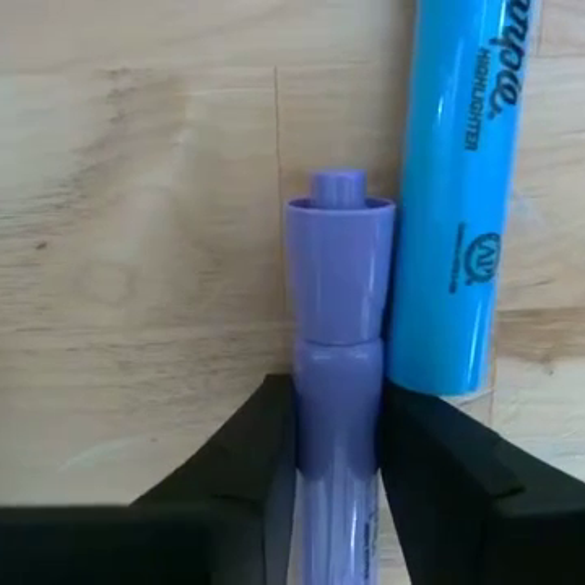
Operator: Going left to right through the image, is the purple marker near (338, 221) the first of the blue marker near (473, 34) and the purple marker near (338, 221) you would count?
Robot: yes
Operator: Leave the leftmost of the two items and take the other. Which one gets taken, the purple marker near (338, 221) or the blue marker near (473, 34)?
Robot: the blue marker
